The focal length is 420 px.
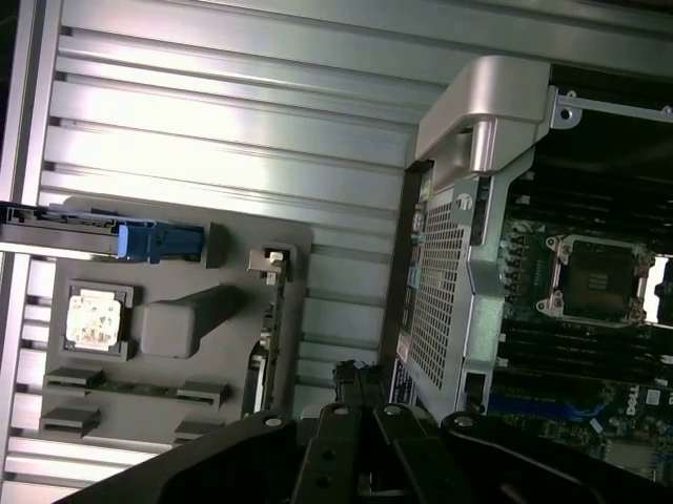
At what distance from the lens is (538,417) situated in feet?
1.177

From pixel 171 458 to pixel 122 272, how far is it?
316 millimetres

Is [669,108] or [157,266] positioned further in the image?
[157,266]

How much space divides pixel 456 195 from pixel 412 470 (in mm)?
166

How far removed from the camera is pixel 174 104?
36.4 centimetres

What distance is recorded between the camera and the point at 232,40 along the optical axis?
36.4cm

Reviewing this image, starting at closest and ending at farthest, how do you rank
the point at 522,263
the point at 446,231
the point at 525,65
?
the point at 525,65, the point at 446,231, the point at 522,263

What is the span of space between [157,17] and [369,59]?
19.1cm

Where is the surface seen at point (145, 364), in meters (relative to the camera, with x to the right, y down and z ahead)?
(-0.167, 0.095, 0.363)

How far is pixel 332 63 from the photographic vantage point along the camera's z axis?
0.366m

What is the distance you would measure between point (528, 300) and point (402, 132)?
184 mm

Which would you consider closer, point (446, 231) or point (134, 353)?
point (446, 231)

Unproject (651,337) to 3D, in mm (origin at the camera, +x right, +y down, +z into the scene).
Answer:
(277, 71, 359)

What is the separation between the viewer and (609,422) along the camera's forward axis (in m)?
0.362

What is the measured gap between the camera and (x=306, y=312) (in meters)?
0.372

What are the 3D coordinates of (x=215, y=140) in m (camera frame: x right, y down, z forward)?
(-0.107, -0.104, 0.366)

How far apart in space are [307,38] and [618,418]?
436mm

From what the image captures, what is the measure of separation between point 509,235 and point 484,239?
15.2cm

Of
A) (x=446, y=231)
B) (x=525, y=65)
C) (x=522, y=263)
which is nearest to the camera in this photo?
(x=525, y=65)

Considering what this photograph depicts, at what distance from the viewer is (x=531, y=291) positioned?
0.356 metres

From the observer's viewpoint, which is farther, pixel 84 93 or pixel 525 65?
pixel 84 93

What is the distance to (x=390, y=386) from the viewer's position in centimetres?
35.7

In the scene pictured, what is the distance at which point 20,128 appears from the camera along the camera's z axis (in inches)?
14.25
